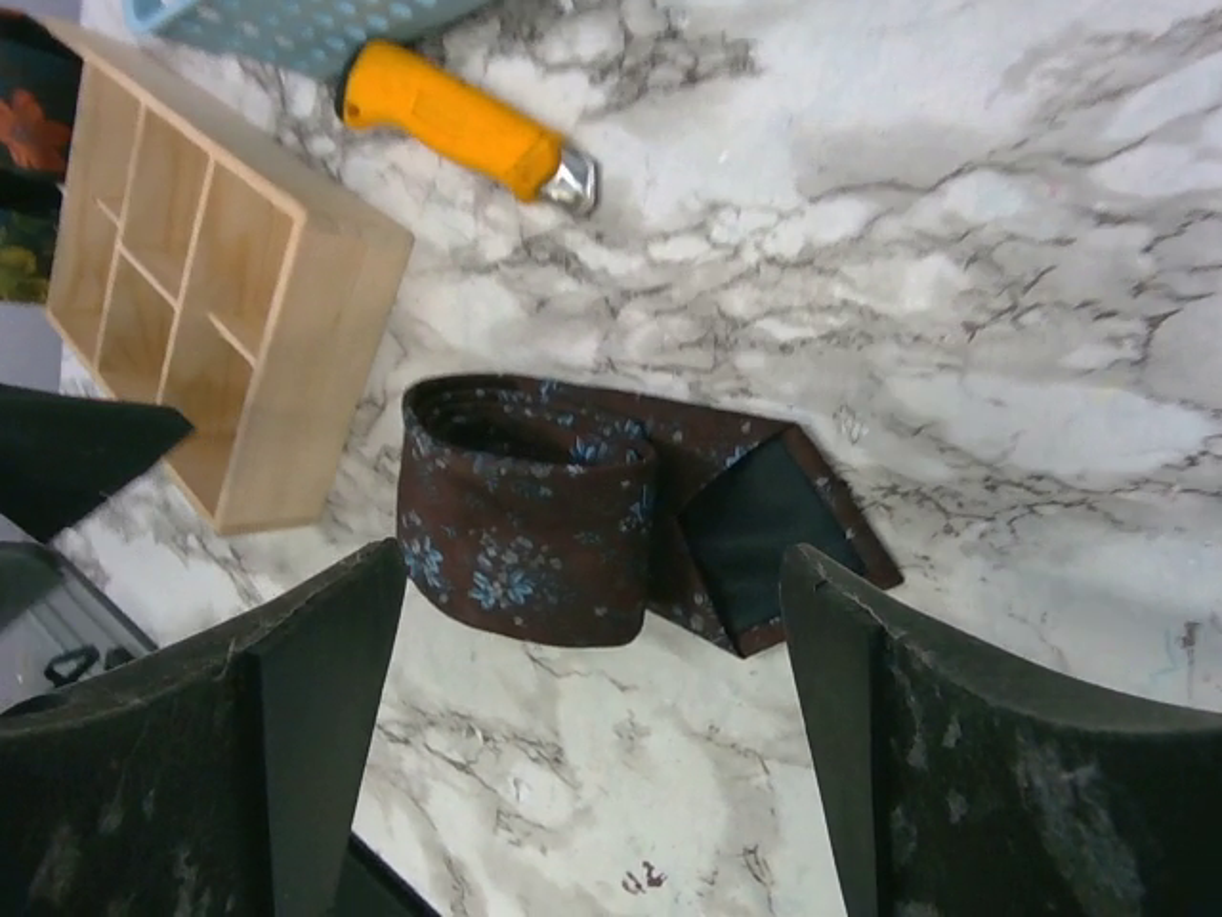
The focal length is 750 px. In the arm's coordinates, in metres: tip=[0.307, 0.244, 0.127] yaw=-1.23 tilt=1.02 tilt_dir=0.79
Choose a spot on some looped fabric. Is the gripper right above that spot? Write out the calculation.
Looped fabric: pixel (566, 507)
Spot straight below the gripper: (793, 525)
Gap right in the picture ≈ -0.050 m
Gap up in the picture ≈ 0.007 m
Picture right, in the arm's axes = (cos(yaw), sin(yaw)) = (cos(-1.23), sin(-1.23)) = (0.334, -0.942)
Picture up, in the arm's axes = (-sin(yaw), cos(yaw)) = (0.942, 0.334)
Move = gap right * picture right + gap up * picture up = -0.050 * (0.334, -0.942) + 0.007 * (0.942, 0.334) = (-0.010, 0.049) m
Goal = tip + move = (0.307, 0.244) + (-0.010, 0.049) = (0.297, 0.293) m
Length of the move = sqrt((-0.010)^2 + 0.049^2) = 0.050 m
Lined up (within 0.02 m)? 0.050 >= 0.02, so no
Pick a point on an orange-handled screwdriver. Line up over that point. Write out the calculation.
Orange-handled screwdriver: pixel (392, 86)
Spot straight below the gripper: (793, 525)
Gap right in the picture ≈ -0.160 m
Gap up in the picture ≈ 0.177 m
Picture right, in the arm's axes = (cos(yaw), sin(yaw)) = (cos(-1.23), sin(-1.23)) = (0.334, -0.942)
Picture up, in the arm's axes = (-sin(yaw), cos(yaw)) = (0.942, 0.334)
Move = gap right * picture right + gap up * picture up = -0.160 * (0.334, -0.942) + 0.177 * (0.942, 0.334) = (0.113, 0.210) m
Goal = tip + move = (0.307, 0.244) + (0.113, 0.210) = (0.420, 0.454) m
Length of the move = sqrt(0.113^2 + 0.210^2) = 0.238 m
Already lined up (within 0.02 m)? 0.238 >= 0.02, so no
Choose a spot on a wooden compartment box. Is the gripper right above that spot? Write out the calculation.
Wooden compartment box: pixel (226, 281)
Spot straight below the gripper: (793, 525)
Gap right in the picture ≈ -0.275 m
Gap up in the picture ≈ 0.113 m
Picture right, in the arm's axes = (cos(yaw), sin(yaw)) = (cos(-1.23), sin(-1.23)) = (0.334, -0.942)
Picture up, in the arm's axes = (-sin(yaw), cos(yaw)) = (0.942, 0.334)
Move = gap right * picture right + gap up * picture up = -0.275 * (0.334, -0.942) + 0.113 * (0.942, 0.334) = (0.015, 0.297) m
Goal = tip + move = (0.307, 0.244) + (0.015, 0.297) = (0.322, 0.541) m
Length of the move = sqrt(0.015^2 + 0.297^2) = 0.297 m
Lined up (within 0.02 m)? 0.297 >= 0.02, so no
